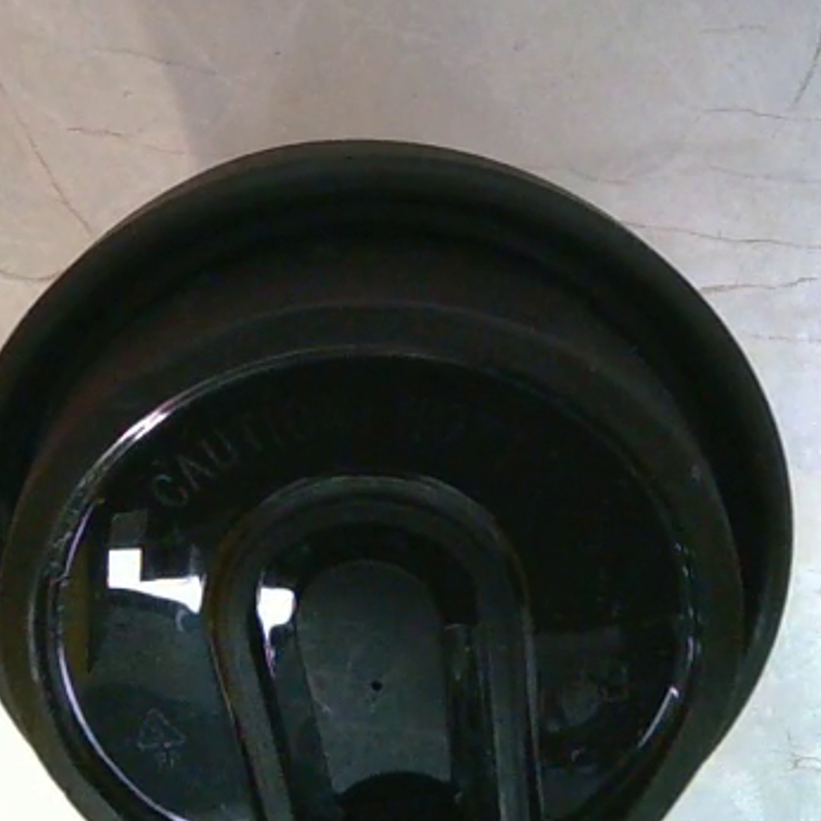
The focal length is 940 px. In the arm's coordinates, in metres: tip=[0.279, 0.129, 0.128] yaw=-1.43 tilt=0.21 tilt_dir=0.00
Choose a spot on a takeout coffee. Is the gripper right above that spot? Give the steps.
Takeout coffee: pixel (361, 520)
Spot straight below the gripper: (412, 661)
Error right in the image ≈ -0.004 m
Error up in the image ≈ 0.019 m
Image right, in the arm's axes = (cos(yaw), sin(yaw)) = (cos(-1.43), sin(-1.43)) = (0.140, -0.990)
Image up, in the arm's axes = (-sin(yaw), cos(yaw)) = (0.990, 0.140)
Move = error right * image right + error up * image up = -0.004 * (0.140, -0.990) + 0.019 * (0.990, 0.140) = (0.018, 0.007) m
Goal = tip + move = (0.279, 0.129) + (0.018, 0.007) = (0.297, 0.136) m
Length of the move = sqrt(0.018^2 + 0.007^2) = 0.019 m
Lined up (within 0.02 m)? 0.019 < 0.02, so yes
